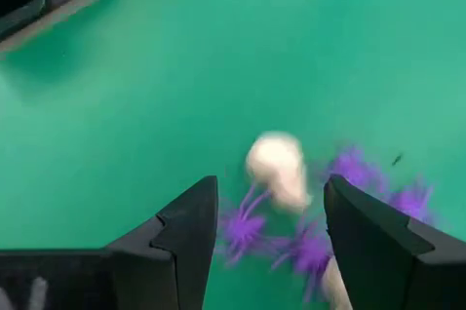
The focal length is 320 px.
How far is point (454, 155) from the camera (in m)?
0.159
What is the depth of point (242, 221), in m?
0.138
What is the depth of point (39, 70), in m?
0.161
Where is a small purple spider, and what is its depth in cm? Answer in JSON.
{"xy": [308, 251], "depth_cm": 13.5}
